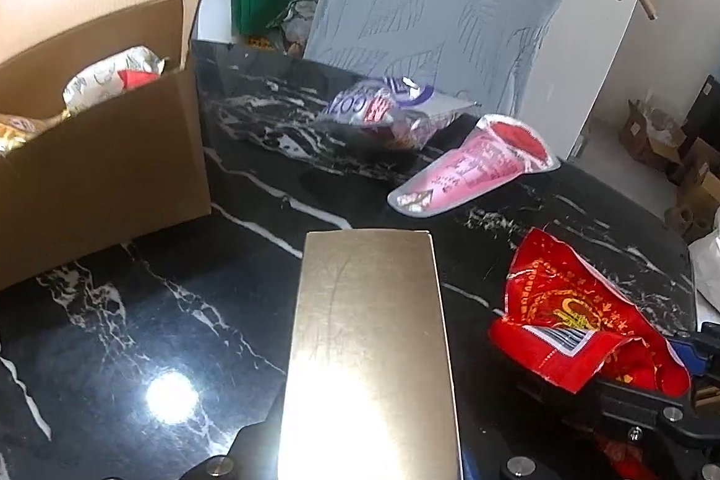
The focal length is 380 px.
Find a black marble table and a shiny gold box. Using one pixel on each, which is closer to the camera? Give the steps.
Black marble table: at (88, 339), depth ≈ 14.6 cm
Shiny gold box: at (368, 358), depth ≈ 9.8 cm
Depths: 9.8 < 14.6
Closer to the camera: shiny gold box
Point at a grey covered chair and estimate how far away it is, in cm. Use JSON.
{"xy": [441, 0], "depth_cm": 46.7}
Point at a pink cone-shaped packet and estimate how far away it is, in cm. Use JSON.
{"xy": [479, 168], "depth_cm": 22.4}
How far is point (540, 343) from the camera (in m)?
0.11
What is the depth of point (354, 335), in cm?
10.3
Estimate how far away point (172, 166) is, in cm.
16.0
